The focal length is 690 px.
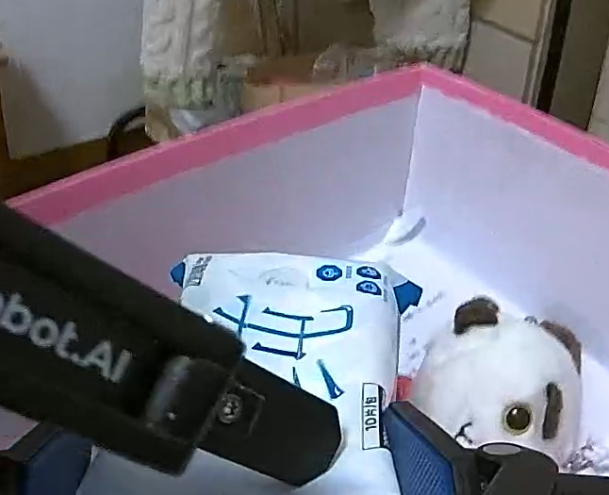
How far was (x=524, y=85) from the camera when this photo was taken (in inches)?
46.37

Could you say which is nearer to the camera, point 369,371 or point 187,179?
point 369,371

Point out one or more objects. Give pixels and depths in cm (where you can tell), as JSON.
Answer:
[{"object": "small white plush panda", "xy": [511, 389], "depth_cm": 23.0}, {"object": "pack", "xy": [289, 361]}]

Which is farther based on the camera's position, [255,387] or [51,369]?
[255,387]

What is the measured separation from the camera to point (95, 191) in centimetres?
25.2

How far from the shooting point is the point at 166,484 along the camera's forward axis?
0.13m

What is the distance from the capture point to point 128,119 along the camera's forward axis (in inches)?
64.55

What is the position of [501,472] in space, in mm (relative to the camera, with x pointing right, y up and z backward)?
(29, -32, -94)

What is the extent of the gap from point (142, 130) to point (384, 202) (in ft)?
4.48

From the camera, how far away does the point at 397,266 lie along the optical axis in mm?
391

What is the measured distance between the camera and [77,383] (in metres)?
0.07

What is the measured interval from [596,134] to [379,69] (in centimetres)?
36.4

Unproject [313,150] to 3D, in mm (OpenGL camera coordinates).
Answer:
(4, 45, -328)

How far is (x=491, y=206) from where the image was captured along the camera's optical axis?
0.35m

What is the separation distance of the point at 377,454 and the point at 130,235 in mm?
170

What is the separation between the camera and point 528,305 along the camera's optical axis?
35.8cm

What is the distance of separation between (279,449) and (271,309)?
49 millimetres

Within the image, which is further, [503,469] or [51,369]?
[503,469]
